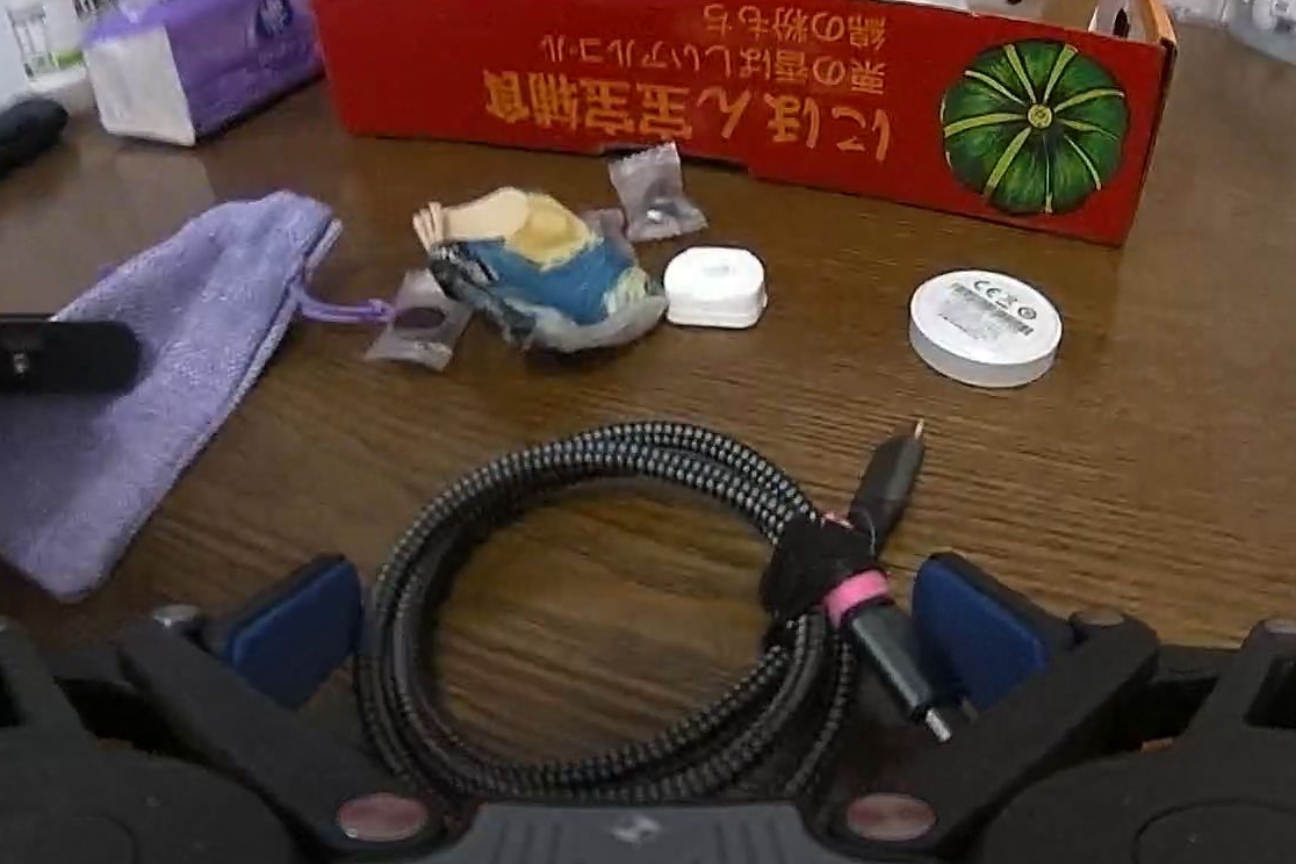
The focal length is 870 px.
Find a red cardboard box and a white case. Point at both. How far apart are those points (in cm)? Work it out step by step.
Red cardboard box: at (754, 93), depth ≈ 27.3 cm
White case: at (715, 287), depth ≈ 23.0 cm
Difference across the image ≈ 7.0 cm
Depth difference = 27.3 − 23.0 = 4.3 cm
Straight-line distance = √(difference across the image² + depth difference²) = √(7.0² + 4.3²) = 8.2 cm
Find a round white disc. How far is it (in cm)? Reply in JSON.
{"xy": [986, 328], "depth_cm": 20.7}
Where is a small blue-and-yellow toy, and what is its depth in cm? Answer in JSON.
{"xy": [539, 267], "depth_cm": 22.5}
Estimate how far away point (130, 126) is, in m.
0.400
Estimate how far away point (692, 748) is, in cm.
11.9
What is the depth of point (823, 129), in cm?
27.1
